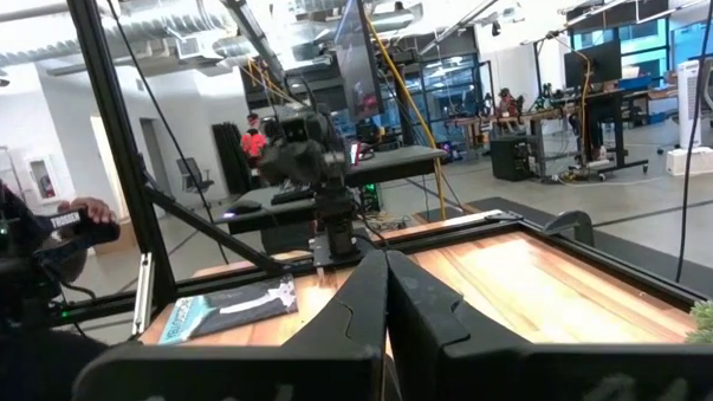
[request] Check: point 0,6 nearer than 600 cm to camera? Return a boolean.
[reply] true
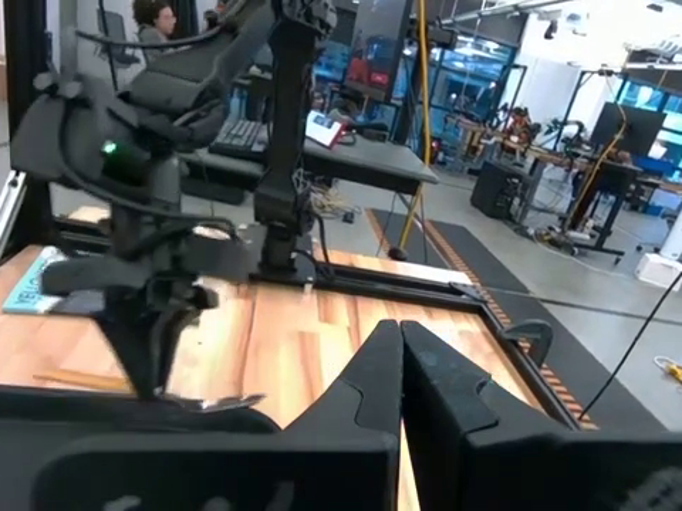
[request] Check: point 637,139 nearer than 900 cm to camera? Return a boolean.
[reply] true
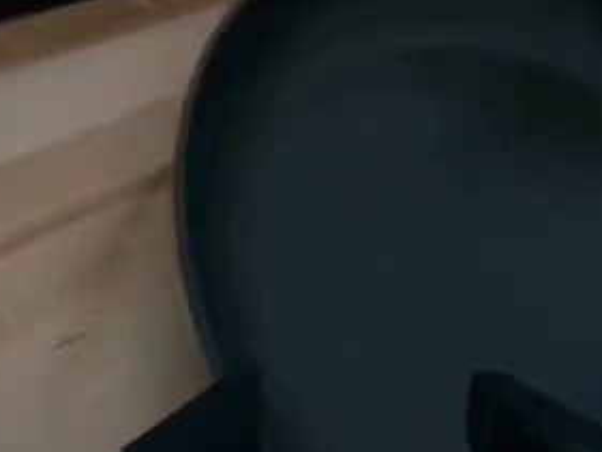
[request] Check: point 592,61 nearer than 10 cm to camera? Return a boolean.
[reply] false
